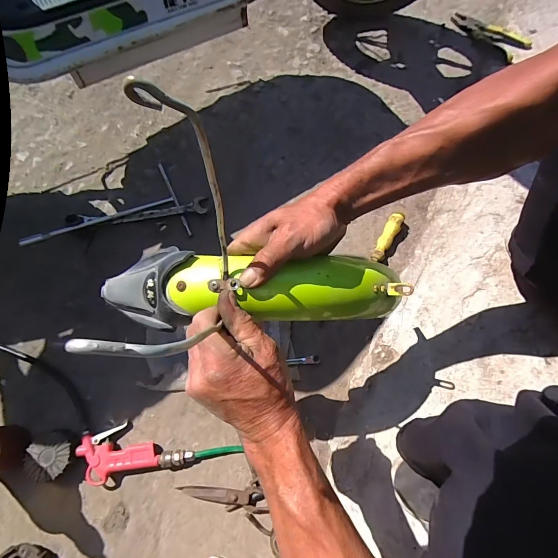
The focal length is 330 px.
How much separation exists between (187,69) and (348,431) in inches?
34.83

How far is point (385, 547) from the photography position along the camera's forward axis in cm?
45.5

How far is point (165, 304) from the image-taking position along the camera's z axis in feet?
1.072

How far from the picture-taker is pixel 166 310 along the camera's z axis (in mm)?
329

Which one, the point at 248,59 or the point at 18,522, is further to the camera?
the point at 248,59

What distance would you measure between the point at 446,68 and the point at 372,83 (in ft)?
0.644

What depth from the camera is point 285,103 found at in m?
0.785

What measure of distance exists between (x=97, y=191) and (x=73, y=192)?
49 millimetres

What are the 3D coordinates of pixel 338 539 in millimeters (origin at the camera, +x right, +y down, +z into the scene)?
(44, 190, 241)

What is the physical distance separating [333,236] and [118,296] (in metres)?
0.222

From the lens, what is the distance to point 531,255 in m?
0.486

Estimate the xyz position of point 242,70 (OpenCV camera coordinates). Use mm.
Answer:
(-90, -510, 805)

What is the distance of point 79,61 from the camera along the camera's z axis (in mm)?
485

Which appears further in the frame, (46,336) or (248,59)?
(248,59)

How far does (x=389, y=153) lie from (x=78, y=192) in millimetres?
668

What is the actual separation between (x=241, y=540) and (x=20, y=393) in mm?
453

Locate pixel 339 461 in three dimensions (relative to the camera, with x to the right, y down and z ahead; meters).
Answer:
(0.096, 0.290, 0.522)

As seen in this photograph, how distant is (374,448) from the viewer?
512mm

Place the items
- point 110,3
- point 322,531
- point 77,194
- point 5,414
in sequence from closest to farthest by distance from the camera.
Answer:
point 322,531 → point 110,3 → point 5,414 → point 77,194

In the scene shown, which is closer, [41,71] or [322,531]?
[322,531]

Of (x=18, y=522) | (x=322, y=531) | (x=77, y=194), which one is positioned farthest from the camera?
(x=77, y=194)

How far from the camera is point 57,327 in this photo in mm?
621

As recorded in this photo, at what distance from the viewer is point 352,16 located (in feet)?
2.738
